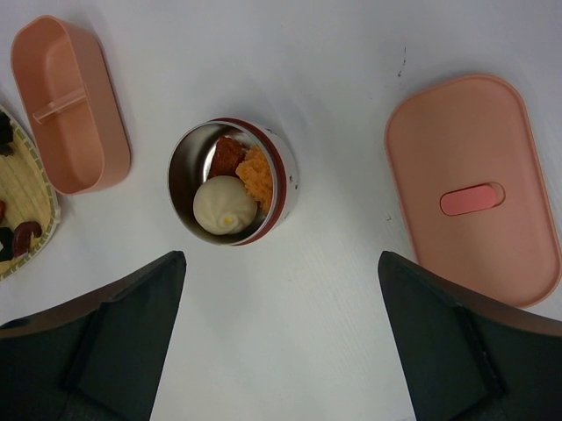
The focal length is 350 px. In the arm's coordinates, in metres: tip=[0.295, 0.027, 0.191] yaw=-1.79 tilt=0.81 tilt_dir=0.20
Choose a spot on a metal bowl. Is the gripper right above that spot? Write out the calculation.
Metal bowl: pixel (191, 157)
Spot straight below the gripper: (360, 207)
Error right in the picture ≈ -0.157 m
Error up in the picture ≈ 0.046 m
Picture right, in the arm's axes = (cos(yaw), sin(yaw)) = (cos(-1.79), sin(-1.79)) = (-0.217, -0.976)
Picture up, in the arm's axes = (-sin(yaw), cos(yaw)) = (0.976, -0.217)
Move = error right × picture right + error up × picture up = -0.157 × (-0.217, -0.976) + 0.046 × (0.976, -0.217) = (0.079, 0.143) m
Target = tip + move = (0.295, 0.027) + (0.079, 0.143) = (0.374, 0.170) m
Distance to move = √(0.079² + 0.143²) = 0.163 m
Lined up (within 0.02 m)? 0.163 ≥ 0.02, so no
